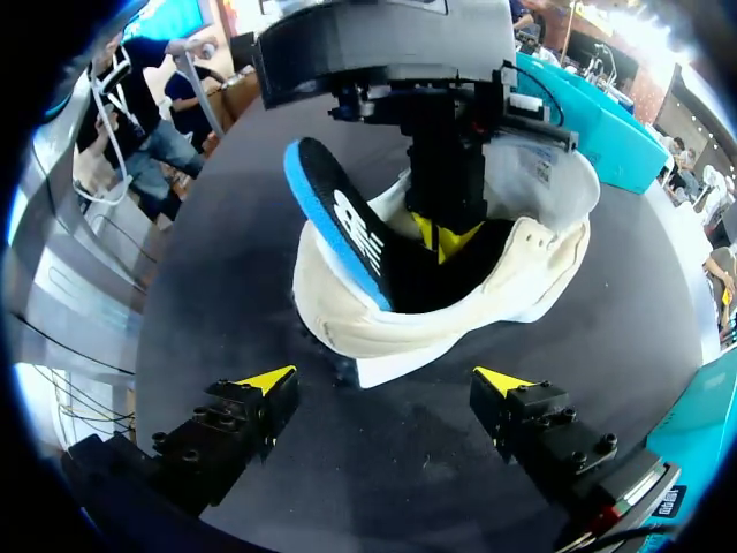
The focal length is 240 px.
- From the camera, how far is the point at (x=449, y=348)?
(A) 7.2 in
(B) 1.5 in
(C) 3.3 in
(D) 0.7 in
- (A) 7.2 in
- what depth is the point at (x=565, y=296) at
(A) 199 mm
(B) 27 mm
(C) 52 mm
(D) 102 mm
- (A) 199 mm
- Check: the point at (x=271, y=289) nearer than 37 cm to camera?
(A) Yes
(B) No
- (A) Yes
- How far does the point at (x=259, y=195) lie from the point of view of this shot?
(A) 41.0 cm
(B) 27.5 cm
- (B) 27.5 cm
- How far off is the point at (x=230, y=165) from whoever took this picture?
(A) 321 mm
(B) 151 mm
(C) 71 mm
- (A) 321 mm
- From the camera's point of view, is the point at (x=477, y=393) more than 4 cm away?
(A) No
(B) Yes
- (B) Yes
